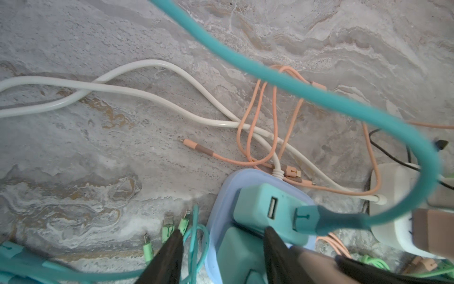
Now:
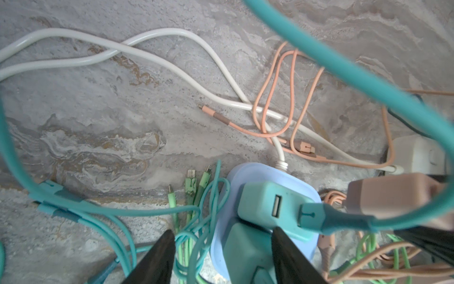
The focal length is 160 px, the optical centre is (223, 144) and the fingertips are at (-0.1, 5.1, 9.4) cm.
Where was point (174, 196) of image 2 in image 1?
[150, 246]
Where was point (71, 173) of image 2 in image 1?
[34, 230]
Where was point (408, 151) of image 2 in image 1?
[390, 180]
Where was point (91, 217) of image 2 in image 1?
[54, 282]
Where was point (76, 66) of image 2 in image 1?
[43, 111]
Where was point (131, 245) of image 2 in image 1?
out of view
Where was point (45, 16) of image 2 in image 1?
[9, 61]
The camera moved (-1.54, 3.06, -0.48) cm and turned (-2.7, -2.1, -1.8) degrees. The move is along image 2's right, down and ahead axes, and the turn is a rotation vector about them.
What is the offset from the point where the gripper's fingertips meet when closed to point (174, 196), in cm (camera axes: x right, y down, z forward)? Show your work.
Same point in image 1: (150, 246)
Lens distortion: small
With the camera's turn undone = (150, 246) rotated by (2.7, 2.1, 1.8) degrees = (156, 232)
Parallax in y = 232 - 196 = 36 px
Pixels from centre = 232 - 144 = 88 px
Depth = (focal length * move down - pixels from centre * move ahead) / parallax = (160 * 3.06 - 88 * (-0.48)) / 36 = (489.6 - (-42.24)) / 36 = 531.84 / 36 = 14.8 cm
Right of the camera ≈ -4.5 cm
Down from the camera ≈ 4.5 cm
Offset = (right, down, depth) - fingertips = (-4.5, 4.5, 14.8) - (-0.1, 5.1, 9.4) = (-4.4, -0.6, 5.4) cm
Between the fingers? no
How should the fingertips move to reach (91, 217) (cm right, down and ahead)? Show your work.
Same point in image 1: (54, 282)
Lens distortion: small
With the camera's turn undone = (54, 282) rotated by (2.7, 2.1, 1.8) degrees = (68, 260)
Parallax in y = 260 - 217 = 43 px
Pixels from centre = 260 - 144 = 116 px
Depth = (focal length * move down - pixels from centre * move ahead) / parallax = (160 * 3.06 - 116 * (-0.48)) / 43 = (489.6 - (-55.68)) / 43 = 545.28 / 43 = 12.7 cm
Right of the camera ≈ -10.6 cm
Down from the camera ≈ 5.4 cm
Offset = (right, down, depth) - fingertips = (-10.6, 5.4, 12.7) - (-0.1, 5.1, 9.4) = (-10.5, 0.3, 3.3) cm
Between the fingers? no
